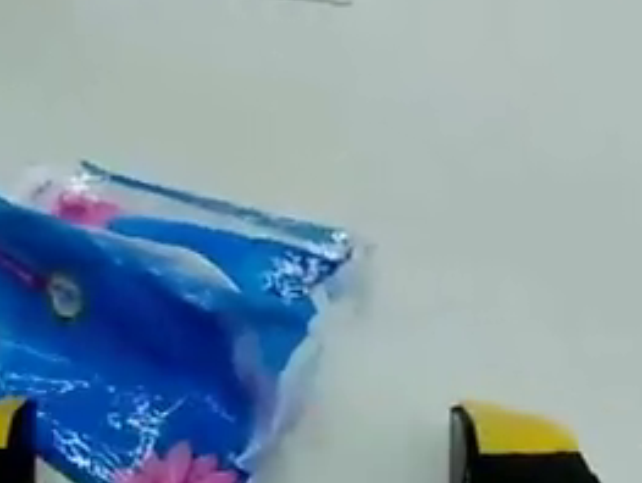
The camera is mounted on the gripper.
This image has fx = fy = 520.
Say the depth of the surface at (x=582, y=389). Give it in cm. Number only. 14.2
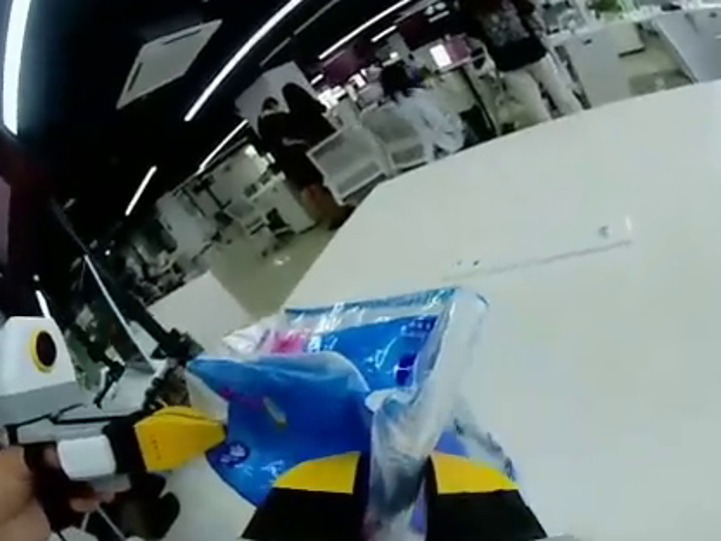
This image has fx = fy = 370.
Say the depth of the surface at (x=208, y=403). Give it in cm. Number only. 17.8
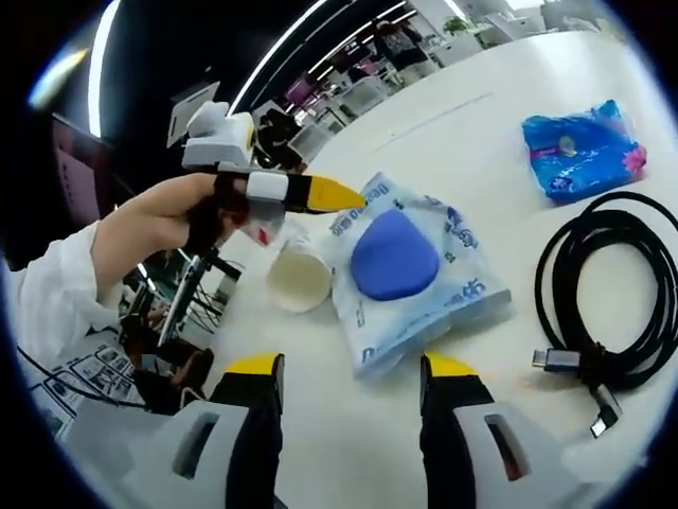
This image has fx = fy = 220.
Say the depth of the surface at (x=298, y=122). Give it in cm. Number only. 288.1
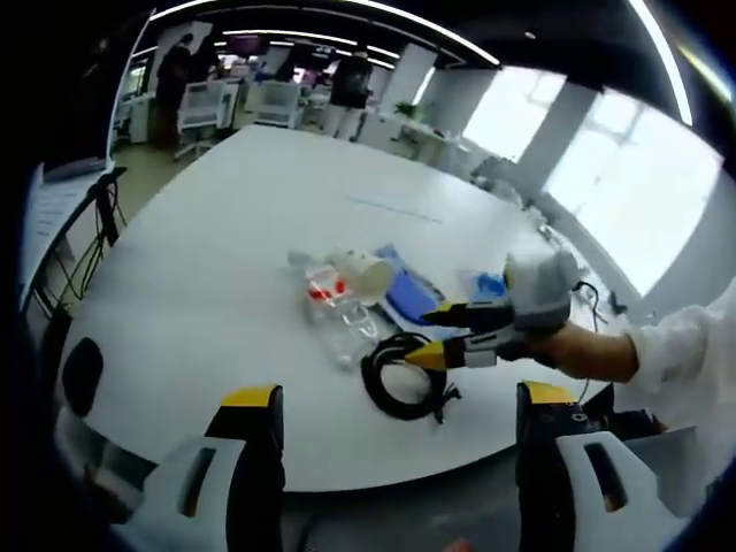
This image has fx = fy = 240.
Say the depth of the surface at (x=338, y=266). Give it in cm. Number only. 31.1
